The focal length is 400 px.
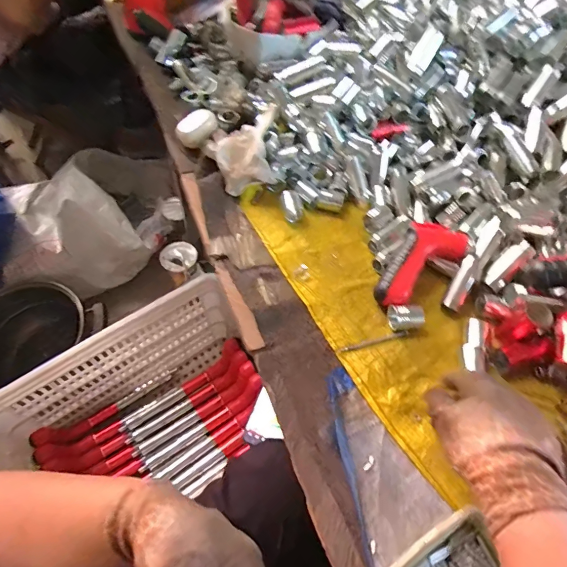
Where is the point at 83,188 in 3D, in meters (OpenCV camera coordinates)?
(-0.518, -0.246, 1.030)

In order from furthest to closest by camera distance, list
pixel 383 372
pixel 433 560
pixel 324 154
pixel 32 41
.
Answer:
pixel 32 41 > pixel 324 154 > pixel 383 372 > pixel 433 560

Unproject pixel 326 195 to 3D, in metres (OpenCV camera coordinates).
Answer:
(0.061, -0.124, 0.560)

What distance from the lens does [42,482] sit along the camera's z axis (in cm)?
34.4

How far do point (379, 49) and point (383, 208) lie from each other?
0.866 ft

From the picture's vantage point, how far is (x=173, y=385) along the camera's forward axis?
1022mm

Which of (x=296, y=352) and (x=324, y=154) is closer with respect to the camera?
(x=296, y=352)

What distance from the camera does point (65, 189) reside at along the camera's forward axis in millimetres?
1058

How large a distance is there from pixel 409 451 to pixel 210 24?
0.777 metres

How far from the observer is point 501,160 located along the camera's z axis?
1.884 feet

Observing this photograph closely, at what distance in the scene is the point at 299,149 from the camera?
0.560m

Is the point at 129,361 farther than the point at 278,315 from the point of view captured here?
Yes

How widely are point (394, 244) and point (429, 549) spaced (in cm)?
33.0

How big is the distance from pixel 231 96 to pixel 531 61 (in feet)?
1.514

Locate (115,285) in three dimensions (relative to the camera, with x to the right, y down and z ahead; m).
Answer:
(-0.482, 0.005, 1.141)

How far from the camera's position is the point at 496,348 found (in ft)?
1.490

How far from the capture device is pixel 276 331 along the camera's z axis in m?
0.467

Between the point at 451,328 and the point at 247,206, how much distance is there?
1.029ft

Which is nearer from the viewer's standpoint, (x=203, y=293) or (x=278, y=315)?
(x=278, y=315)

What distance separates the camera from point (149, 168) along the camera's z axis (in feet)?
4.684

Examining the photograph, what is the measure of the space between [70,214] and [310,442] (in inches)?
37.24

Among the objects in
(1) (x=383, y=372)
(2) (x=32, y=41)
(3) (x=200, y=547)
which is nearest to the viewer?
(3) (x=200, y=547)

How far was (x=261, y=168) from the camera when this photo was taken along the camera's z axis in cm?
53.9
